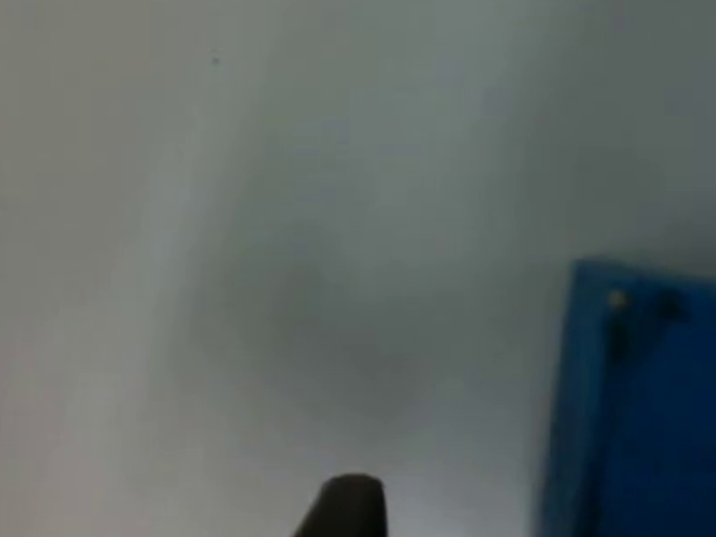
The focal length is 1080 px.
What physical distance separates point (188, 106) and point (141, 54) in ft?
0.04

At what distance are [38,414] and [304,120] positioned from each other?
0.06 meters

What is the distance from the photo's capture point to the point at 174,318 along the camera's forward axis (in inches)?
6.94

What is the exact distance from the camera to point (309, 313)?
0.17 m

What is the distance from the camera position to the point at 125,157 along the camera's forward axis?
17.7 centimetres

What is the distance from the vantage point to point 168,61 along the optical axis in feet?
0.58

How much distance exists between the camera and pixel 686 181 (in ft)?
0.55

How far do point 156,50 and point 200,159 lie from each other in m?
0.02

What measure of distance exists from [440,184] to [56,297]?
0.210ft

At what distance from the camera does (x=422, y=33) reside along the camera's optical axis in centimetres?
17.2

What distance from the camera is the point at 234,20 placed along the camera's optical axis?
17.5 cm

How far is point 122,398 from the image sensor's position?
0.582ft

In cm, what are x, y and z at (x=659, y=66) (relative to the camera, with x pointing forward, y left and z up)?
(16.8, -4.7, 3.2)

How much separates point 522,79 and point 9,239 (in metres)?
0.09

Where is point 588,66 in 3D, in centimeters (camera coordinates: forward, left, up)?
(17.0, -3.6, 3.2)

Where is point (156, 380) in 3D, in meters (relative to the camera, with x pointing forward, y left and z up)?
(0.177, 0.032, -0.018)

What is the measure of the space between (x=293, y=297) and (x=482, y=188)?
3.5 centimetres

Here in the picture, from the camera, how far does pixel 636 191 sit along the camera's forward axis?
6.65 inches
